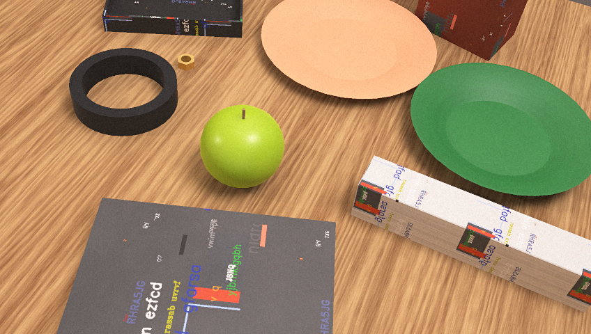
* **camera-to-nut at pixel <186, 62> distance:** 67.4 centimetres
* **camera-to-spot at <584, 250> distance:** 51.6 centimetres
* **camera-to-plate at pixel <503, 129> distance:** 65.6 centimetres
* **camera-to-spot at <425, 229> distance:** 54.2 centimetres
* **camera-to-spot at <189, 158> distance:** 59.9 centimetres
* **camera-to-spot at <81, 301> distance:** 47.1 centimetres
